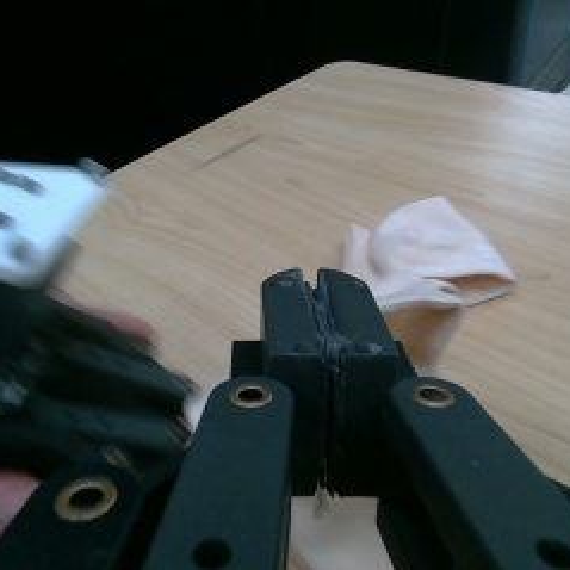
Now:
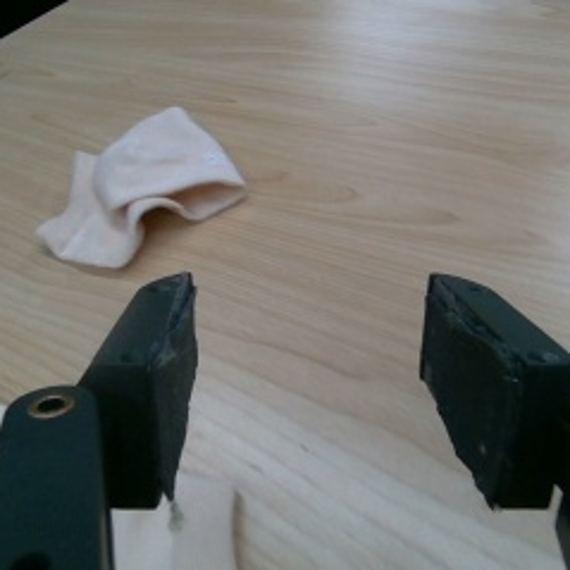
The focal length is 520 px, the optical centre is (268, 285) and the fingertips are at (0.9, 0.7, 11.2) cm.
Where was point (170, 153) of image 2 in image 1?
[444, 241]
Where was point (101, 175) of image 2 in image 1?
[380, 250]
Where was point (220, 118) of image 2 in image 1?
[472, 209]
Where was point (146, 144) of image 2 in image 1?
[419, 228]
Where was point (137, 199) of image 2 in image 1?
[420, 278]
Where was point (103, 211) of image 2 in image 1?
[382, 282]
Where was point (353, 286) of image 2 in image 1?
out of view
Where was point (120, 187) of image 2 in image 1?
[402, 264]
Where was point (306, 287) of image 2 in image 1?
out of view
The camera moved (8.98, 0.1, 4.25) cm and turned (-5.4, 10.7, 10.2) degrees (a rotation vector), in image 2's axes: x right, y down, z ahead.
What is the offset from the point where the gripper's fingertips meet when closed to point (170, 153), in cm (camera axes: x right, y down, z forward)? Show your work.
In image 1: (444, 241)
Lens distortion: small
Without the rotation = (444, 241) rotated by (5.4, -10.7, -10.2) degrees = (329, 173)
Parallax in x = 329 - 170 = 159 px
Pixels from centre = 329 - 268 = 61 px
Depth = (focal length * move right - pixels from centre * move ahead) / parallax = (520 * 8.98 - 61 * 4.25) / 159 = (4669.6 - 259.25) / 159 = 4410.35 / 159 = 27.7 cm
Right of the camera = (x - centre x) * depth / focal length = (170 - 268) * 27.7 / 520 = -5.2 cm
Down from the camera = (y - centre y) * depth / focal length = (153 - 285) * 27.7 / 520 = -7.0 cm
Offset = (right, down, depth) - fingertips = (-5.2, -7.0, 27.7) - (0.9, 0.7, 11.2) = (-6.1, -7.7, 16.5) cm
Between the fingers? no
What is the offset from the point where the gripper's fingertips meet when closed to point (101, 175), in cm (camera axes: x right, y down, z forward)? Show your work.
In image 1: (380, 250)
Lens distortion: small
Without the rotation = (380, 250) rotated by (5.4, -10.7, -10.2) degrees = (270, 191)
Parallax in x = 270 - 101 = 169 px
Pixels from centre = 270 - 268 = 2 px
Depth = (focal length * move right - pixels from centre * move ahead) / parallax = (520 * 8.98 - 2 * 4.25) / 169 = (4669.6 - 8.5) / 169 = 4661.1 / 169 = 27.6 cm
Right of the camera = (x - centre x) * depth / focal length = (101 - 268) * 27.6 / 520 = -8.9 cm
Down from the camera = (y - centre y) * depth / focal length = (175 - 285) * 27.6 / 520 = -5.8 cm
Offset = (right, down, depth) - fingertips = (-8.9, -5.8, 27.6) - (0.9, 0.7, 11.2) = (-9.8, -6.5, 16.4) cm
Between the fingers? no
